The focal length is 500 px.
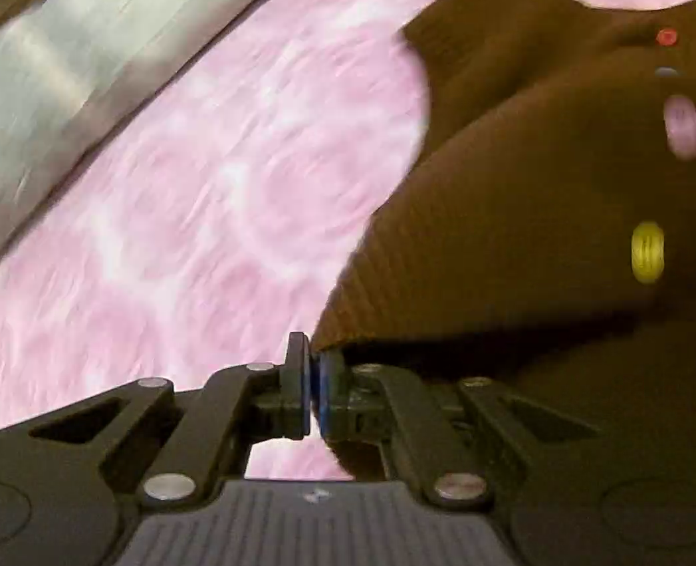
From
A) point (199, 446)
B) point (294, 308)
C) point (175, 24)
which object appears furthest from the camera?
point (175, 24)

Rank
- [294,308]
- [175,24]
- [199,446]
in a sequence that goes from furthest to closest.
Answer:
[175,24], [294,308], [199,446]

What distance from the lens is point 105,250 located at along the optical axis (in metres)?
0.417

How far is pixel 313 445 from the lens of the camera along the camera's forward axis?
0.303 m

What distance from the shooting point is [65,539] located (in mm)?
47

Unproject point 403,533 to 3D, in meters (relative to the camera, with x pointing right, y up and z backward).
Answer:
(0.007, -0.032, -0.057)

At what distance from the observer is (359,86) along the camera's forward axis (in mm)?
388

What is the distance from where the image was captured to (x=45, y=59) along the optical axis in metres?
0.401

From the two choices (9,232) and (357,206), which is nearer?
(357,206)

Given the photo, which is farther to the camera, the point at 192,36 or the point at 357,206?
the point at 192,36

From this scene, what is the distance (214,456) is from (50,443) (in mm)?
27

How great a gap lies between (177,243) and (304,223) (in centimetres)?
11.6

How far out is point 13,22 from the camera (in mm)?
410

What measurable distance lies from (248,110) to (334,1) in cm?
14.6

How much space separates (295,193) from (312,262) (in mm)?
60

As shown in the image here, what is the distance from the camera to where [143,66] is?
17.02 inches

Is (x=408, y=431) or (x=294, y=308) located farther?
(x=294, y=308)

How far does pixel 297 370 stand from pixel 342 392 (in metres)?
0.013

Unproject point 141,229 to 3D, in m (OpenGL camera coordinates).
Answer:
(-0.184, 0.045, -0.411)

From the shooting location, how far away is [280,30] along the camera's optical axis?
0.439 metres

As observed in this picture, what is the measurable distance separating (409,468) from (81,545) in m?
0.047

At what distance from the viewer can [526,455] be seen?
0.070 meters

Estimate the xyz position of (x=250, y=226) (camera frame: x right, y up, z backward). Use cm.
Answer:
(-7.5, 4.3, -37.5)
